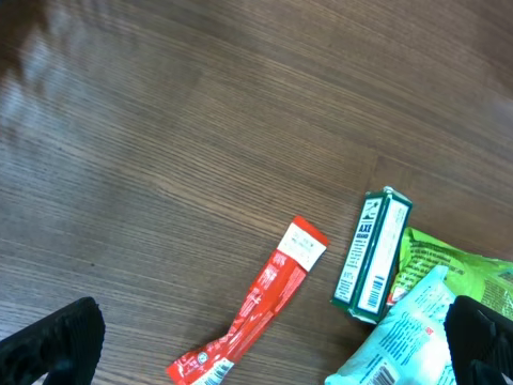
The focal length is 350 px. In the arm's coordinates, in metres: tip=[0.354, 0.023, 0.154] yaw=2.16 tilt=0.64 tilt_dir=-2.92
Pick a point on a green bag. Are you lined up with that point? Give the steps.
Green bag: pixel (491, 279)
Where the gripper would land if lowered straight down: (215, 268)
Error right in the picture ≈ 0.217 m
Error up in the picture ≈ -0.009 m
Picture right, in the arm's axes = (cos(yaw), sin(yaw)) = (cos(2.16), sin(2.16)) = (-0.556, 0.831)
Picture up, in the arm's axes = (-sin(yaw), cos(yaw)) = (-0.831, -0.556)
Move = error right * picture right + error up * picture up = 0.217 * (-0.556, 0.831) + (-0.009) * (-0.831, -0.556) = (-0.113, 0.185) m
New position = tip + move = (0.354, 0.023) + (-0.113, 0.185) = (0.241, 0.208) m
Length of the move = sqrt((-0.113)^2 + 0.185^2) = 0.217 m
Lined up (within 0.02 m)? 0.217 >= 0.02, so no
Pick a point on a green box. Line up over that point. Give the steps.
Green box: pixel (364, 283)
Where the gripper would land if lowered straight down: (215, 268)
Error right in the picture ≈ 0.103 m
Error up in the picture ≈ -0.009 m
Picture right, in the arm's axes = (cos(yaw), sin(yaw)) = (cos(2.16), sin(2.16)) = (-0.556, 0.831)
Picture up, in the arm's axes = (-sin(yaw), cos(yaw)) = (-0.831, -0.556)
Move = error right * picture right + error up * picture up = 0.103 * (-0.556, 0.831) + (-0.009) * (-0.831, -0.556) = (-0.050, 0.091) m
New position = tip + move = (0.354, 0.023) + (-0.050, 0.091) = (0.304, 0.114) m
Length of the move = sqrt((-0.050)^2 + 0.091^2) = 0.104 m
Lined up before the move (within 0.02 m)? 0.104 >= 0.02, so no
